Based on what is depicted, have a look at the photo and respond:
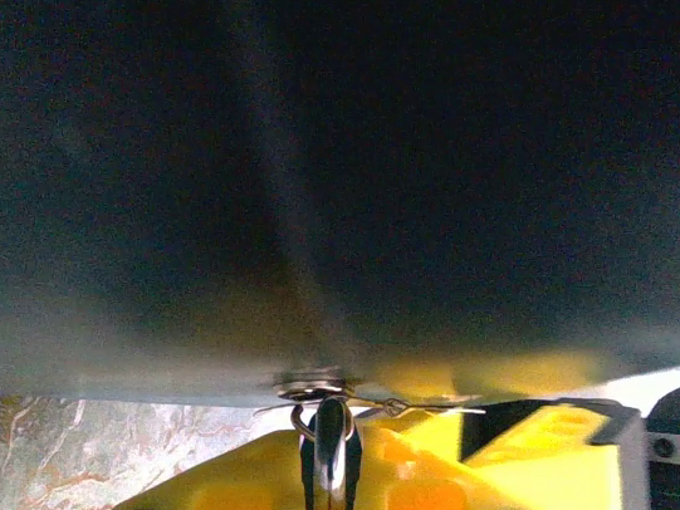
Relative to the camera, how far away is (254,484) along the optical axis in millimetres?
69

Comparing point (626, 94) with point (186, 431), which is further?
point (186, 431)

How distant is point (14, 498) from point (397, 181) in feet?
0.30

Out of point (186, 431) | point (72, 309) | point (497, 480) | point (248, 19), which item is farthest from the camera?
point (186, 431)

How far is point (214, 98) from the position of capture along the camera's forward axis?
0.04 meters

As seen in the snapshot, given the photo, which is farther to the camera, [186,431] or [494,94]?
[186,431]

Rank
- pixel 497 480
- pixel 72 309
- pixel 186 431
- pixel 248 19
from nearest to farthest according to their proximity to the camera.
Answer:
pixel 248 19, pixel 72 309, pixel 497 480, pixel 186 431

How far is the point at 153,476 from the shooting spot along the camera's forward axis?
131 millimetres

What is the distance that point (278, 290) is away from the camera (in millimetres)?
59

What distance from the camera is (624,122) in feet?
0.14

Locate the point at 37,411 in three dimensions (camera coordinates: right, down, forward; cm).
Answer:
(-5.8, 3.0, 9.1)

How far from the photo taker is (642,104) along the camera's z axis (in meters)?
0.04

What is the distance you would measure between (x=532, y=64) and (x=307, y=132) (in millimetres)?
18

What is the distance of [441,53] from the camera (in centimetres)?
3.7

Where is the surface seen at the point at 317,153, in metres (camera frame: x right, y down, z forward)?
(-0.002, -0.009, 0.043)

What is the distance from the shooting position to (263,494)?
0.222 ft

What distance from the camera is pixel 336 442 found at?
0.08 meters

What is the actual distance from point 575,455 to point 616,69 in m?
0.10

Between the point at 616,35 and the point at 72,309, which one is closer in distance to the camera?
the point at 616,35

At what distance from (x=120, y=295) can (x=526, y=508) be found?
2.24 inches

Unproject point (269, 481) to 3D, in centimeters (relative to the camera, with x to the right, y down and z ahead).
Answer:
(-1.0, 3.2, 6.9)

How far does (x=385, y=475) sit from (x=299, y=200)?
0.05 meters
